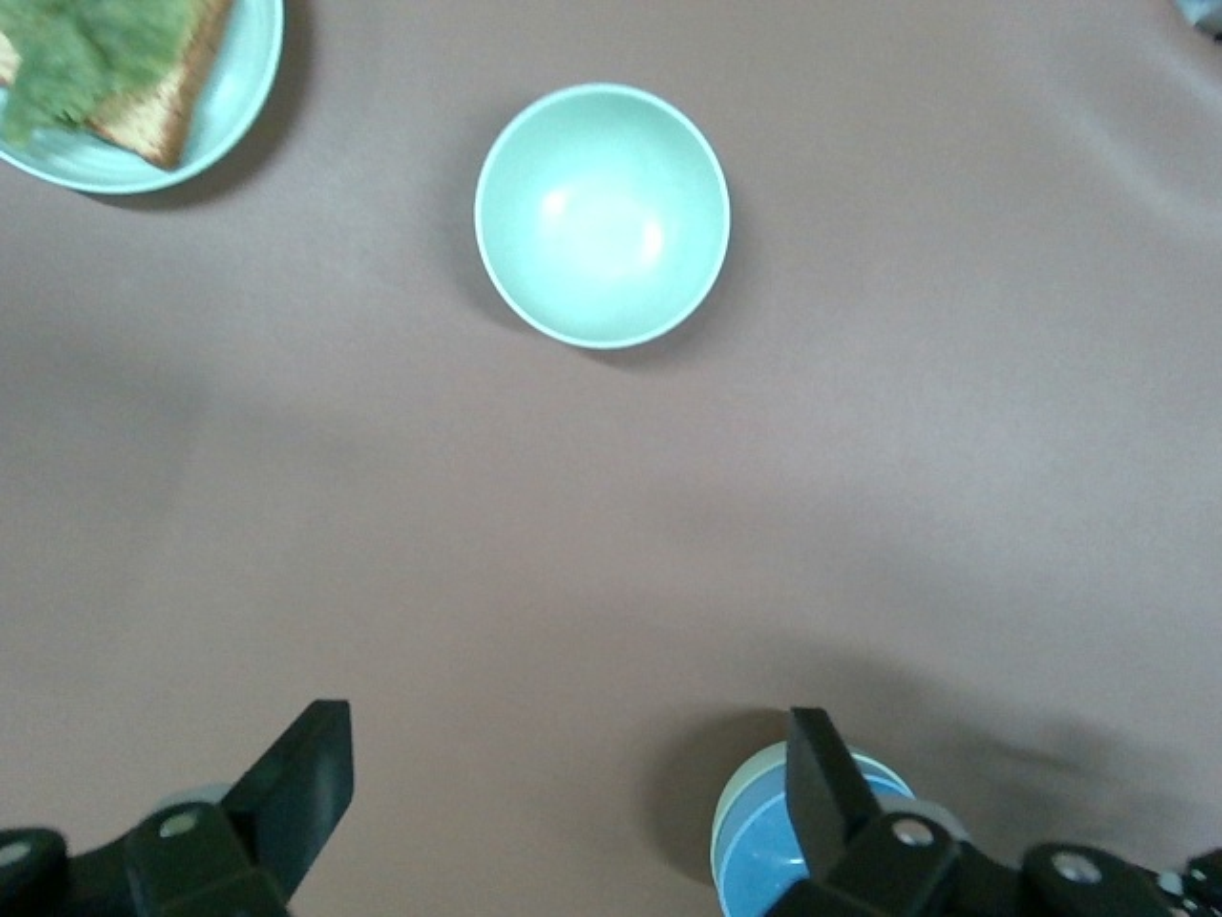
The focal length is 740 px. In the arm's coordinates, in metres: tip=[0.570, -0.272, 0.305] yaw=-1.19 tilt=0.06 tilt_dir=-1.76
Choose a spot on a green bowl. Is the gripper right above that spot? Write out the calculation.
Green bowl: pixel (600, 195)
Where the gripper would land: (576, 506)
Error right in the picture ≈ 0.020 m
Error up in the picture ≈ 0.187 m
Picture right, in the arm's axes = (cos(yaw), sin(yaw)) = (cos(-1.19), sin(-1.19)) = (0.372, -0.928)
Picture up, in the arm's axes = (-sin(yaw), cos(yaw)) = (0.928, 0.372)
Move = error right × picture right + error up × picture up = 0.020 × (0.372, -0.928) + 0.187 × (0.928, 0.372) = (0.181, 0.051) m
Goal = tip + move = (0.570, -0.272) + (0.181, 0.051) = (0.751, -0.221) m
Length of the move = √(0.181² + 0.051²) = 0.188 m
Lined up (within 0.02 m)? 0.188 ≥ 0.02, so no
